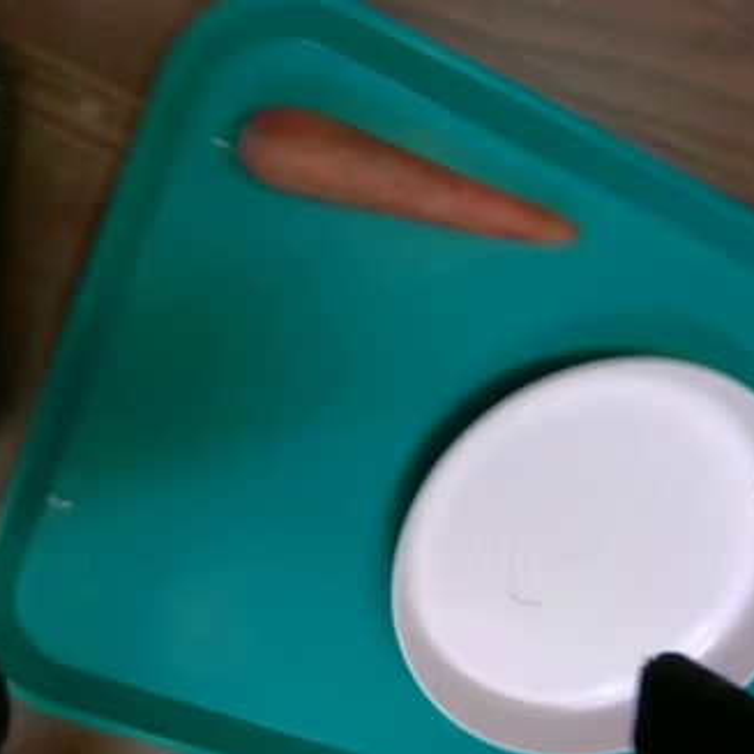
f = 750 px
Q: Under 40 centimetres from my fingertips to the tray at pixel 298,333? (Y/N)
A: Y
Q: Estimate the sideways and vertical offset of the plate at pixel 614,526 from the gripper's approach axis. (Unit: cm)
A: right 12.9 centimetres, then down 11.7 centimetres
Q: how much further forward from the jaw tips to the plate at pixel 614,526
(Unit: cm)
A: 20.5 centimetres
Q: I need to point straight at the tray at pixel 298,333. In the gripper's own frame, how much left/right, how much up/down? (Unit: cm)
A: left 1.0 centimetres, then down 2.8 centimetres
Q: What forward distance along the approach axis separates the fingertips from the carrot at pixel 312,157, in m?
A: 0.199 metres
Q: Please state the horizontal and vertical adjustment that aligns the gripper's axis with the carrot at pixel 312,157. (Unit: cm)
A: left 0.4 centimetres, then up 3.9 centimetres
